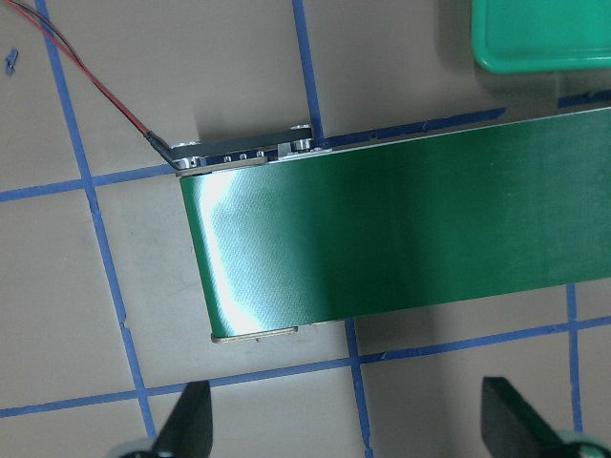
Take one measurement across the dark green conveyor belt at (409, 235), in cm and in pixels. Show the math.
Actual size ≈ 14.6 cm
Opposite edges: (395, 143), (420, 306)
Apparent size = √((420 - 395)² + (306 - 143)²) = 165 px
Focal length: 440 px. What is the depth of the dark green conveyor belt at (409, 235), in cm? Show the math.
Distance from the camera = focal length · actual size / apparent size = 440 · 14.6 / 165 = 38.9 cm
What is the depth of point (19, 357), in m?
0.48
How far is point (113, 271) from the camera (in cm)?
46.7
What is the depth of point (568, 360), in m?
0.49
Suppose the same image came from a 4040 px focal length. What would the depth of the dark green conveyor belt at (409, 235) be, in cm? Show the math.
Distance from the camera = focal length · actual size / apparent size = 4040 · 14.6 / 165 = 357.5 cm
